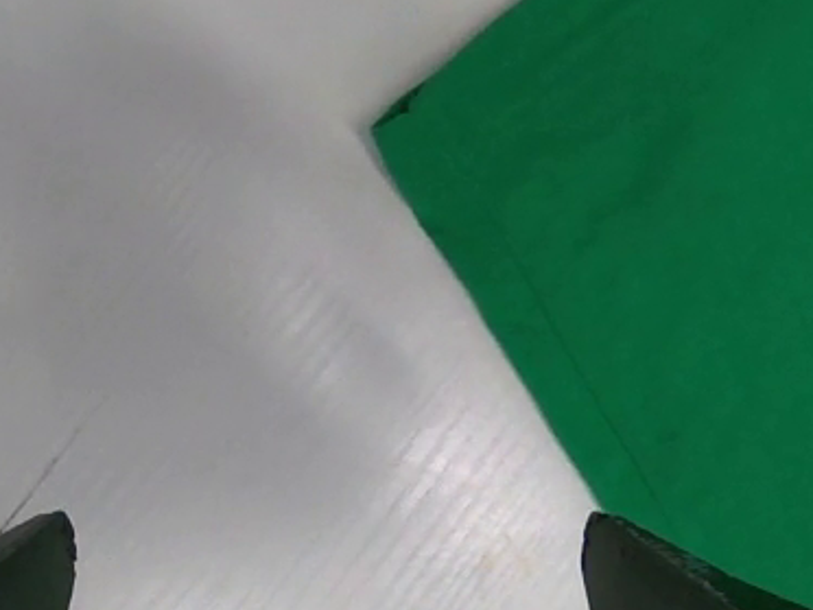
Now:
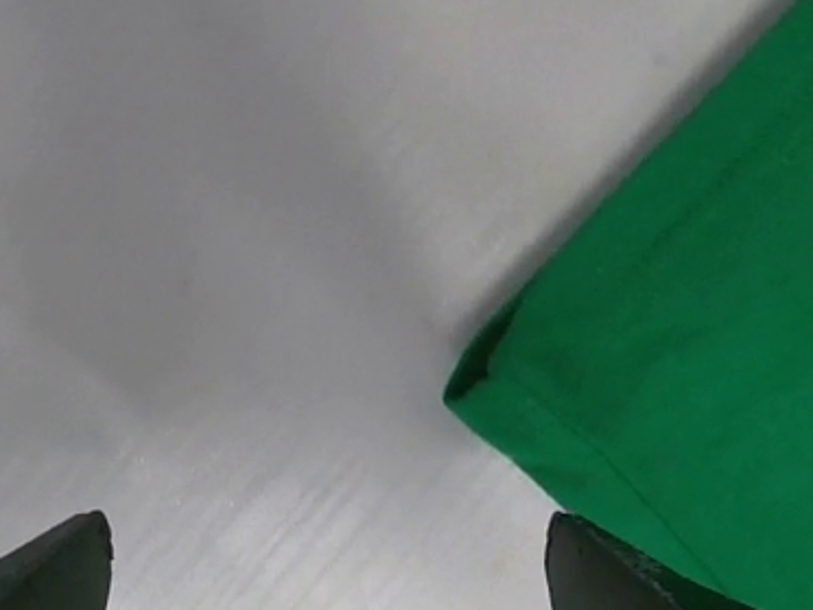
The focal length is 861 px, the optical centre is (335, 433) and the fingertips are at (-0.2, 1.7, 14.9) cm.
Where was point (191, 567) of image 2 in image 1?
[240, 566]
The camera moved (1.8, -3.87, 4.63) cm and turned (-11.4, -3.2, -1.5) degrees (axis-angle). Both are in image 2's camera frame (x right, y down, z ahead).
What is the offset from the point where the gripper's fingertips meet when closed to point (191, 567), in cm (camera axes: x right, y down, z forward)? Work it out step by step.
Match in image 1: (240, 566)
Lens distortion: small
Without the rotation = (240, 566) rotated by (11.4, 3.2, 1.5) degrees = (288, 392)
Disparity in y = 392 - 567 = -175 px
Pixels from centre = 392 - 433 = -41 px
Depth = (focal length × move down - pixels from centre × move ahead) / disparity = (861 × (-3.87) - (-41) × 4.63) / (-175) = (-3332.07 - (-189.83)) / (-175) = -3142.24 / (-175) = 18.0 cm
Right of the camera = (x - centre x) × depth / focal length = (191 - 335) × 18.0 / 861 = -3.0 cm
Down from the camera = (y - centre y) × depth / focal length = (567 - 433) × 18.0 / 861 = 2.8 cm
From the fingertips = (right, down, depth) - fingertips = (-3.0, 2.8, 18.0) - (-0.2, 1.7, 14.9) = (-2.8, 1.1, 3.1) cm
Is that point where the fingertips would close? no
